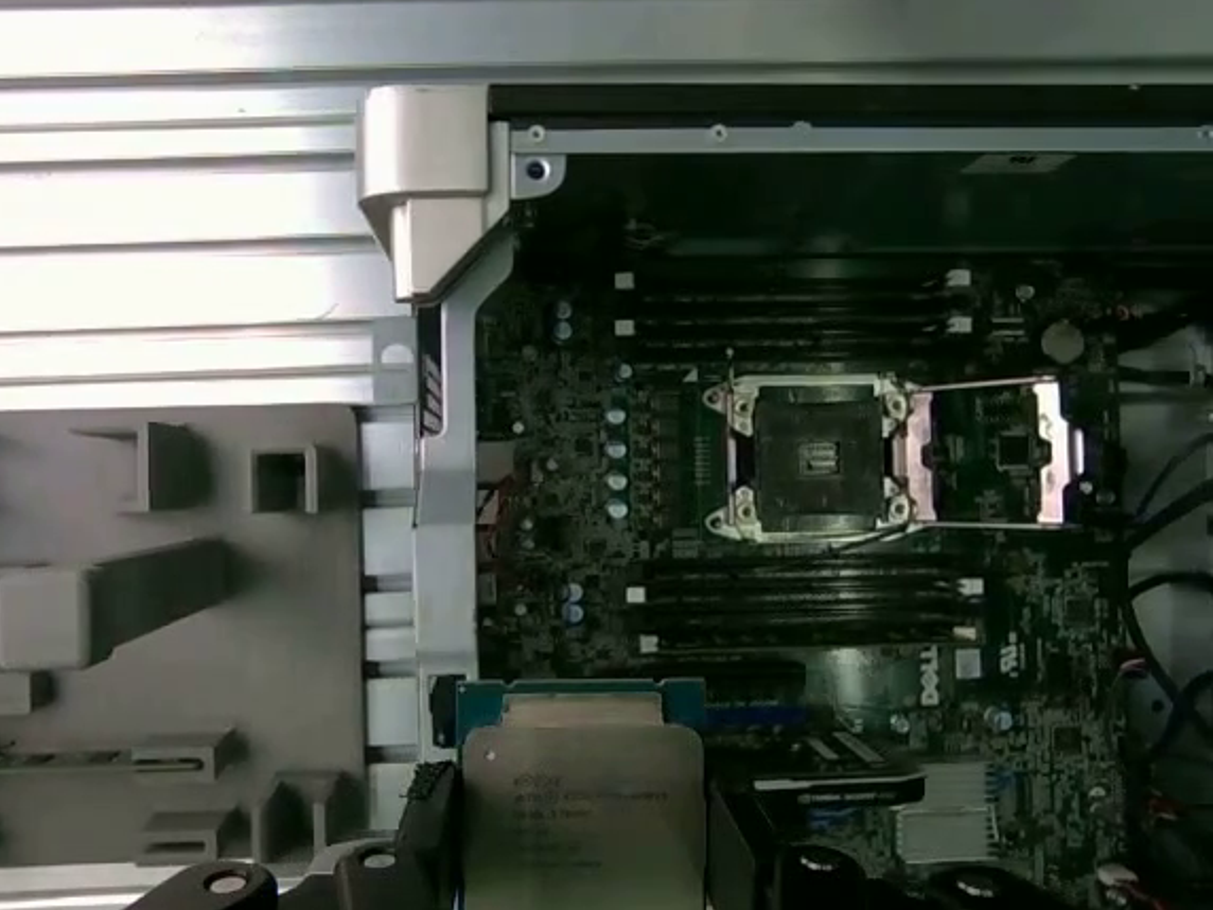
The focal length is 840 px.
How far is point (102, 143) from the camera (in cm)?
39.0
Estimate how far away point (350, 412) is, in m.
0.388
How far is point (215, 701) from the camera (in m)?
0.383
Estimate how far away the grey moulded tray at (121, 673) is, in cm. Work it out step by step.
True size ≈ 20.6 cm
Edges: (106, 410), (117, 859)
Size in pixels = √((117 − 106)² + (859 − 410)²) = 449 px
Distance = focal length × true size / size in pixels = 840 × 20.6 / 449 = 38.5 cm
